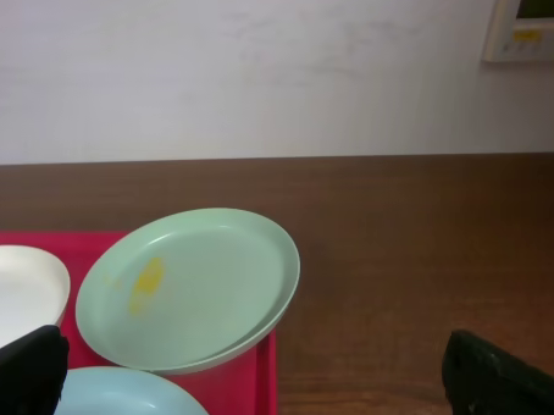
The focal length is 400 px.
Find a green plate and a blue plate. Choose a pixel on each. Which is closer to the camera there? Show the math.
Green plate: at (187, 289), depth ~ 34.8 cm
Blue plate: at (111, 394), depth ~ 25.8 cm
Compare the depths: 25.8 < 34.8
Closer to the camera: blue plate
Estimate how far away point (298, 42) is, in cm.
55.2
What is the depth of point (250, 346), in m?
0.280
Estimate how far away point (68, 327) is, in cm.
32.1
